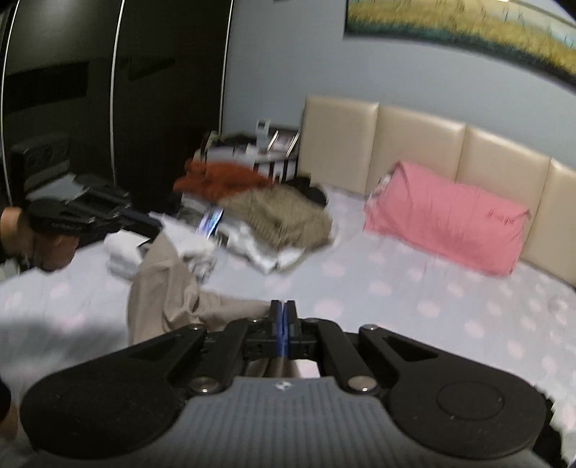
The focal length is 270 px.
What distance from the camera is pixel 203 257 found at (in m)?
0.655

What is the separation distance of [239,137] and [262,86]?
404 millimetres

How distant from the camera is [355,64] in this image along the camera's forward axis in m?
1.222

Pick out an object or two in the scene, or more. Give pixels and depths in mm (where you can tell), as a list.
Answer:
- dark wardrobe (108,90): 1164 mm
- beige garment (169,284)

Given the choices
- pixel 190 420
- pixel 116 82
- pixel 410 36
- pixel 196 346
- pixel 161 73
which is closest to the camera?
pixel 190 420

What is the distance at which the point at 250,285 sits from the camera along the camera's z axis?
2.226 feet

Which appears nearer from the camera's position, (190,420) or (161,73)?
(190,420)

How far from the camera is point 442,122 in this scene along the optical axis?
1002 millimetres

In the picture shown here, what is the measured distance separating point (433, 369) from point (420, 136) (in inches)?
51.68

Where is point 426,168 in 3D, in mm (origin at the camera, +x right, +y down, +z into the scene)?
(680, -358, 1120)

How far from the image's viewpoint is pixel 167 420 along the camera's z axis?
4.4 centimetres

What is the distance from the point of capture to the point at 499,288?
28.48 inches

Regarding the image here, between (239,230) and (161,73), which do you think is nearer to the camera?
(239,230)

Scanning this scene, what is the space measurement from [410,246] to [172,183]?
5.247 feet

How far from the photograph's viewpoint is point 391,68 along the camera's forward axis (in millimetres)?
1110

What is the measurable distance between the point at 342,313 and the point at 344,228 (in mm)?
486

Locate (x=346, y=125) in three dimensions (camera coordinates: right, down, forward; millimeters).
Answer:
(329, -628, 1305)

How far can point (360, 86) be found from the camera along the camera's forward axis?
125.7 centimetres
